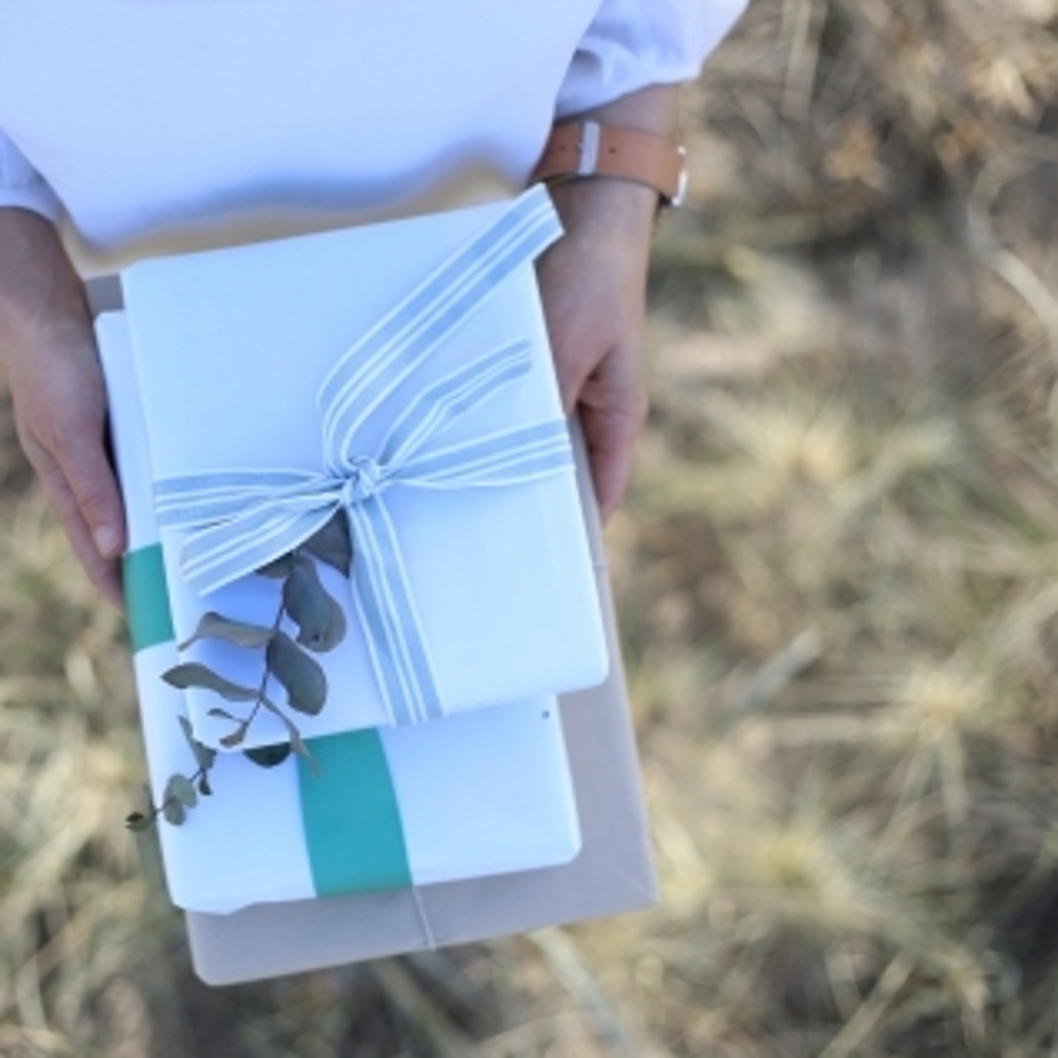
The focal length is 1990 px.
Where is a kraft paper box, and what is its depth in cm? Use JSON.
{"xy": [457, 899], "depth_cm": 80.1}
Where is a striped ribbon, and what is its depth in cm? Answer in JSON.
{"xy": [400, 460], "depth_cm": 70.8}
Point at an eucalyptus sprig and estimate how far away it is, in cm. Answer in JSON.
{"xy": [277, 660], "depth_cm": 70.0}
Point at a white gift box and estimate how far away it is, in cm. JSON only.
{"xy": [277, 813], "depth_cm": 73.9}
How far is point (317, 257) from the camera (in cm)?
74.0
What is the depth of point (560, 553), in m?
0.714
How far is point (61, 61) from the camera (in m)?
0.679
